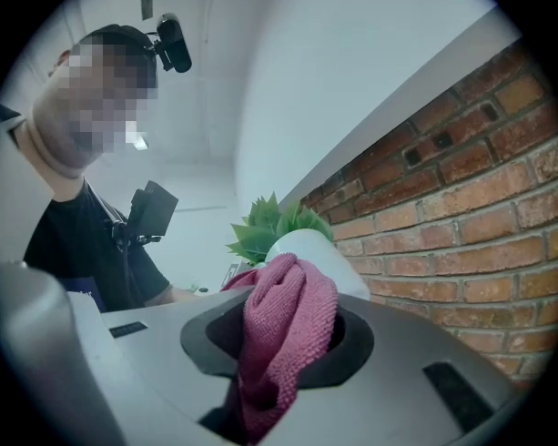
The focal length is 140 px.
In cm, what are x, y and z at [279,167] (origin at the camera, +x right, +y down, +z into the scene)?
(0.4, -23.2, 54.5)

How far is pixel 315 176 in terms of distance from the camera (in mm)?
390

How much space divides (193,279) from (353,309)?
9.030ft

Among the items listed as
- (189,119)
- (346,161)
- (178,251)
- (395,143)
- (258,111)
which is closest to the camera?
(395,143)

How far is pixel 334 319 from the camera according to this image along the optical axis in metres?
0.063

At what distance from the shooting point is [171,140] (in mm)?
1827

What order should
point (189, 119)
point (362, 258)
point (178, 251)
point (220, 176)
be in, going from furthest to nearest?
point (220, 176), point (178, 251), point (189, 119), point (362, 258)

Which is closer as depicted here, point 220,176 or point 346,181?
point 346,181

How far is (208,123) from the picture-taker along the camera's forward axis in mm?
1705

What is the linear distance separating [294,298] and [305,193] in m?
0.496

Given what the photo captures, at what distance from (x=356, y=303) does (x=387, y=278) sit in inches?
13.86

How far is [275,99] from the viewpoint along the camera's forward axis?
504 mm

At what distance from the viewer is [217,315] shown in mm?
60

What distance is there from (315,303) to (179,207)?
293.7 centimetres

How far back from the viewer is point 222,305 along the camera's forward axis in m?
0.069

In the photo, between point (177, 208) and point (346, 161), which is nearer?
point (346, 161)

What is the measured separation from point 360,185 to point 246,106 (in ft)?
4.449

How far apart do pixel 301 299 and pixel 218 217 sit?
266.6 centimetres

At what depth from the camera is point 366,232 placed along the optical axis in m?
0.361

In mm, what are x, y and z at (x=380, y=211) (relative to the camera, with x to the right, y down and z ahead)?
(266, -29, 311)

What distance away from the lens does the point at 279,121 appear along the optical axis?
0.490m

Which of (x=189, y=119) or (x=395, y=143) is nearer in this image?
(x=395, y=143)

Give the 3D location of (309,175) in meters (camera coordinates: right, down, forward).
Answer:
(0.089, -0.137, 0.378)
